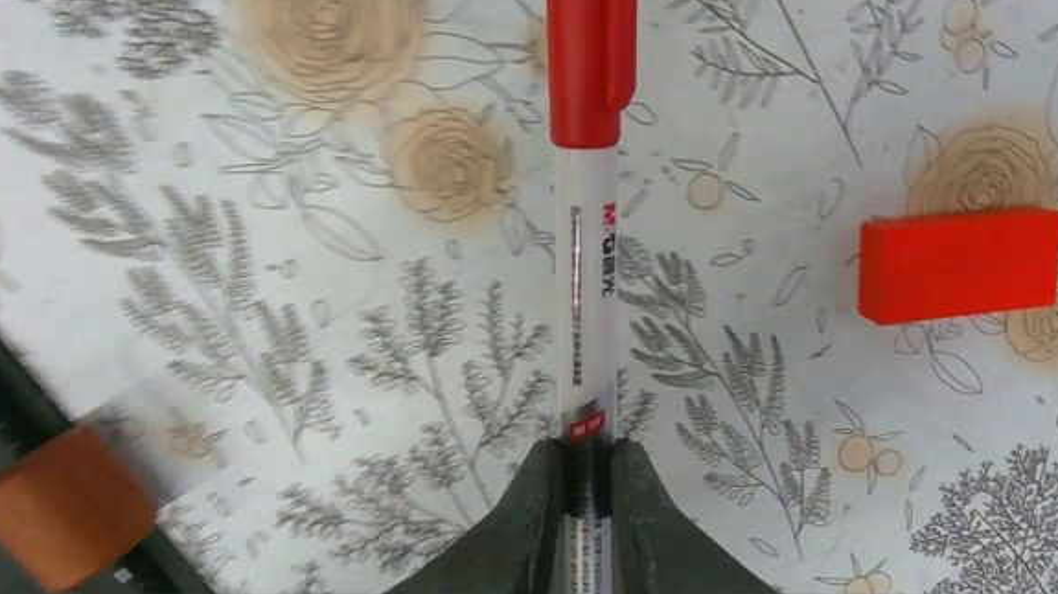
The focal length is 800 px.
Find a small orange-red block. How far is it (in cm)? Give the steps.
Position in the image: (972, 263)
Edge pixels: (957, 216), (966, 314)
Span in the image = √((966 - 957)² + (314 - 216)²) = 98 px
True span ≈ 2.6 cm
Depth = focal length × true span / span in the image = 800 × 2.6 / 98 = 21.2 cm
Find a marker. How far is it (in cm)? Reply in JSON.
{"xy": [587, 52], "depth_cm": 11.2}
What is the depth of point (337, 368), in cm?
20.4
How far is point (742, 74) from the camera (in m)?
0.195
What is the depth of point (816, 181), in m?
0.206
